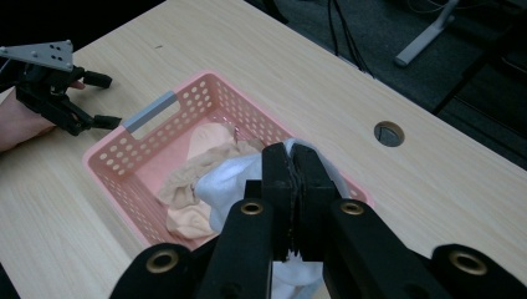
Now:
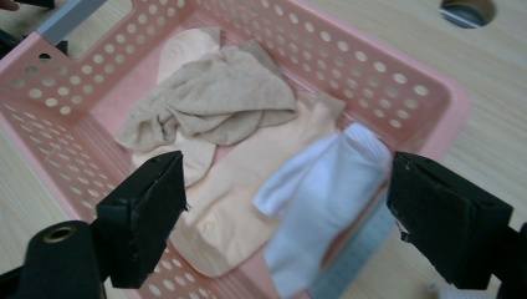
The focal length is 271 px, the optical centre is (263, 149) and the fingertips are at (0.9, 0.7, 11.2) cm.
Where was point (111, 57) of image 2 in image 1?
[159, 138]
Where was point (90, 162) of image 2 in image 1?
[138, 212]
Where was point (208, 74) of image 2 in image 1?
[227, 159]
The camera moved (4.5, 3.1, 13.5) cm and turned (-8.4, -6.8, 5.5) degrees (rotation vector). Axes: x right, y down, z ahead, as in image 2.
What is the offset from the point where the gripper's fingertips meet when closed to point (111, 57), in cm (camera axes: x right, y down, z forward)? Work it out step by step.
Same point in image 1: (159, 138)
Lens distortion: small
Without the rotation = (159, 138) rotated by (8.4, 6.8, -5.5) degrees = (191, 107)
Shift in x = 191 - 111 = 80 px
Pixels from centre = 191 - 263 = -72 px
Depth = (focal length * move right - pixels from centre * move ahead) / shift = (271 * 4.5 - (-72) * 13.5) / 80 = (1219.5 - (-972)) / 80 = 2191.5 / 80 = 27.4 cm
Right of the camera = (x - centre x) * depth / focal length = (111 - 263) * 27.4 / 271 = -15.4 cm
Down from the camera = (y - centre y) * depth / focal length = (57 - 149) * 27.4 / 271 = -9.3 cm
Offset = (right, down, depth) - fingertips = (-15.4, -9.3, 27.4) - (0.9, 0.7, 11.2) = (-16.3, -10.0, 16.2) cm
Between the fingers? no
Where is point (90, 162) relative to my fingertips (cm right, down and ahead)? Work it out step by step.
Same point in image 1: (138, 212)
Lens distortion: small
Without the rotation = (138, 212) rotated by (8.4, 6.8, -5.5) degrees = (182, 179)
Shift in x = 182 - 90 = 92 px
Pixels from centre = 182 - 263 = -81 px
Depth = (focal length * move right - pixels from centre * move ahead) / shift = (271 * 4.5 - (-81) * 13.5) / 92 = (1219.5 - (-1093.5)) / 92 = 2313 / 92 = 25.1 cm
Right of the camera ~ -16.2 cm
Down from the camera ~ 1.3 cm
Offset = (right, down, depth) - fingertips = (-16.2, 1.3, 25.1) - (0.9, 0.7, 11.2) = (-17.1, 0.6, 13.9) cm
Between the fingers? no
